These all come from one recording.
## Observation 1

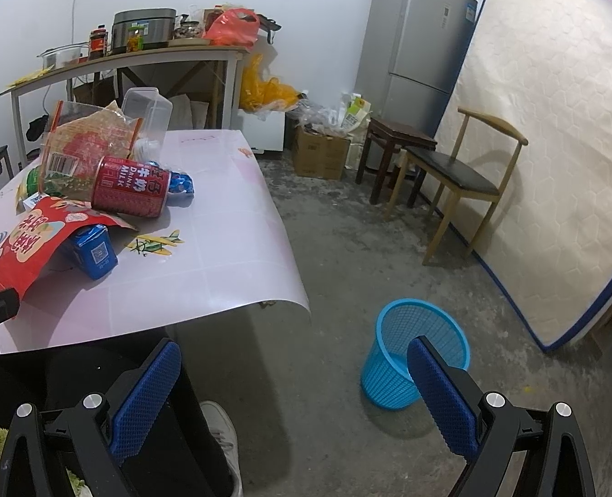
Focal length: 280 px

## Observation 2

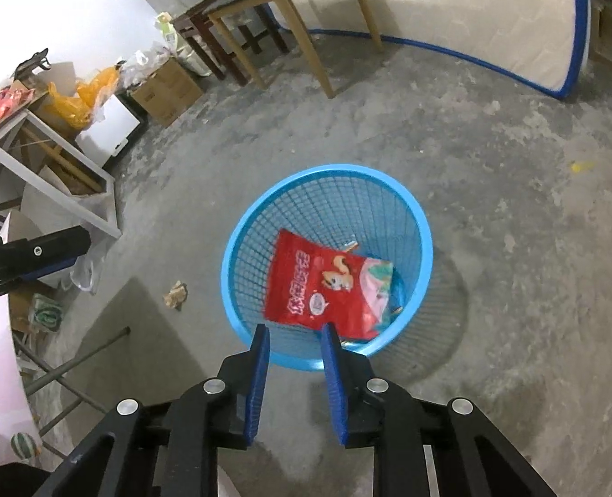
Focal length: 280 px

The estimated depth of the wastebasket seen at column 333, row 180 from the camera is 14.7 inches.
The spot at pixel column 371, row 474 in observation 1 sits 18.9 inches from the camera.
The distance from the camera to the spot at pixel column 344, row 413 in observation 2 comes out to 2.6 inches.
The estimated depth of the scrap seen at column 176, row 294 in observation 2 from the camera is 25.6 inches.
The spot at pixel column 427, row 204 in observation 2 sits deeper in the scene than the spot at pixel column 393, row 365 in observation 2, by 3.8 inches.
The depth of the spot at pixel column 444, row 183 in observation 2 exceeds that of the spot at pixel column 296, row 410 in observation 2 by 3.1 inches.
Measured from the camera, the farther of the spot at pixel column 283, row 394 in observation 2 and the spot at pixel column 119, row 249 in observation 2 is the spot at pixel column 119, row 249 in observation 2.
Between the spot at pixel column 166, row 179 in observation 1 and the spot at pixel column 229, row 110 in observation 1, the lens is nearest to the spot at pixel column 166, row 179 in observation 1.
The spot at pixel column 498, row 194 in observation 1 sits 39.6 inches from the camera.
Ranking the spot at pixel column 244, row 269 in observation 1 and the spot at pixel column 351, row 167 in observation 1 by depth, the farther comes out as the spot at pixel column 351, row 167 in observation 1.
